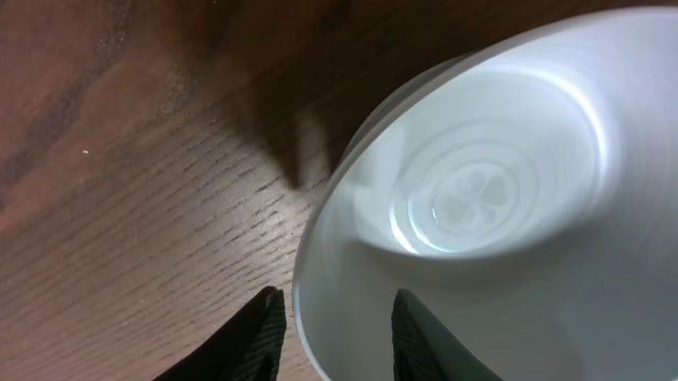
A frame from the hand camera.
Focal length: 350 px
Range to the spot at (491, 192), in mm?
122 mm.
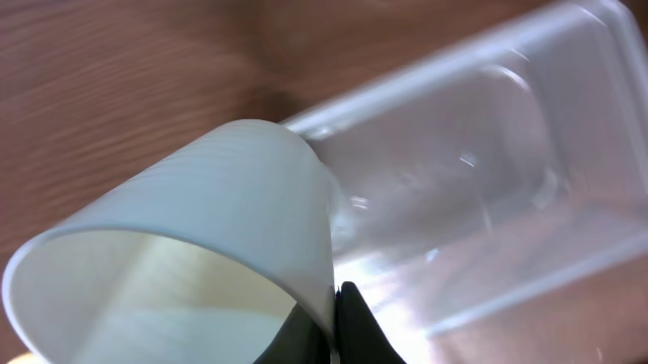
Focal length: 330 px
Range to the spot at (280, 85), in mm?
321 mm.
